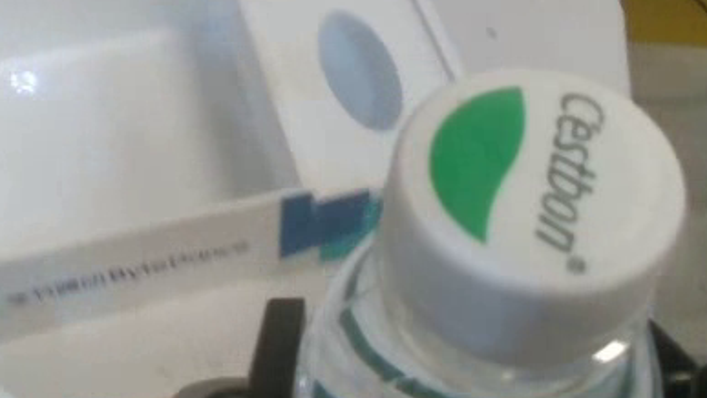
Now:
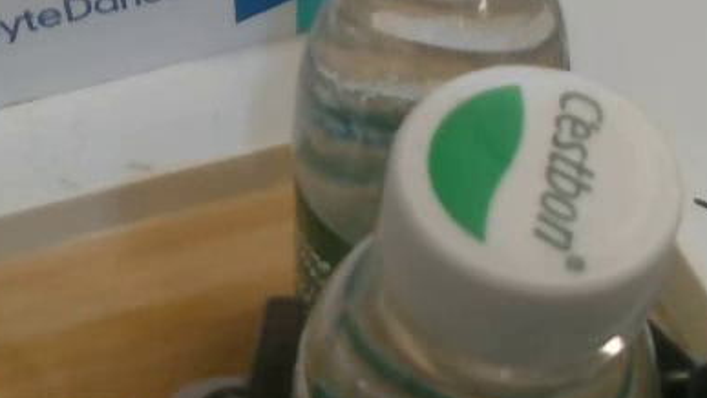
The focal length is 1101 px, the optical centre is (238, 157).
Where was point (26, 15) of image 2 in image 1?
[144, 265]
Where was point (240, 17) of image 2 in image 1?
[282, 257]
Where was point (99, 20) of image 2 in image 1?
[192, 266]
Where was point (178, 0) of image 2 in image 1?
[243, 254]
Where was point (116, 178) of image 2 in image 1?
[196, 370]
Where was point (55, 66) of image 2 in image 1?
[158, 289]
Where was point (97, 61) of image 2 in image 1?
[185, 284]
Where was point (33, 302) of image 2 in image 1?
out of view
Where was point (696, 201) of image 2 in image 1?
out of view
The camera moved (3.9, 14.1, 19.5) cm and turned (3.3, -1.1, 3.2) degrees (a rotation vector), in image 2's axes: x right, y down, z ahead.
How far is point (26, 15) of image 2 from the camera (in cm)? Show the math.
In image 1: (144, 265)
Lens distortion: small
Without the rotation = (144, 265) rotated by (-3.3, 1.1, -3.2) degrees = (173, 334)
Parallax in y = 334 - 15 = 319 px
Pixels from centre = 334 - 157 = 177 px
Depth = (focal length · move down - pixels from centre · move ahead) / parallax = (1101 · 14.1 - 177 · 19.5) / 319 = (15524.1 - 3451.5) / 319 = 12072.6 / 319 = 37.8 cm
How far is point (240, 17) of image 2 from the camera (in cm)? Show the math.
In image 1: (282, 257)
Lens distortion: small
Without the rotation = (282, 257) rotated by (-3.3, 1.1, -3.2) degrees = (311, 318)
Parallax in y = 318 - 17 = 301 px
Pixels from centre = 318 - 157 = 161 px
Depth = (focal length · move down - pixels from centre · move ahead) / parallax = (1101 · 14.1 - 161 · 19.5) / 301 = (15524.1 - 3139.5) / 301 = 12384.6 / 301 = 41.1 cm
